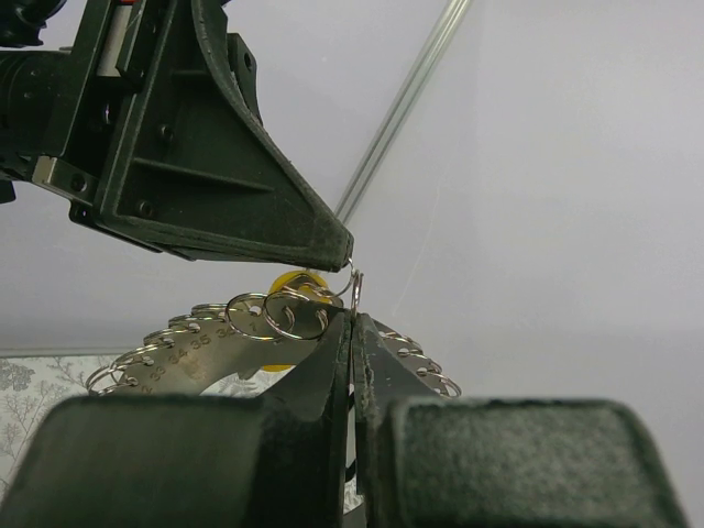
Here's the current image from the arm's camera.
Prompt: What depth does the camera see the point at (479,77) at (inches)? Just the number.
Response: 31.1

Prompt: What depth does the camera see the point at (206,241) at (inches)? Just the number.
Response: 5.7

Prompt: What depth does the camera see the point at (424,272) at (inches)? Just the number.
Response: 32.2

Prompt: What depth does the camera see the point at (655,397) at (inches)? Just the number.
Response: 22.7

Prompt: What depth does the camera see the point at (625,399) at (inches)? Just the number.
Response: 23.5

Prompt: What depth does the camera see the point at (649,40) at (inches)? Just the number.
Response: 24.7

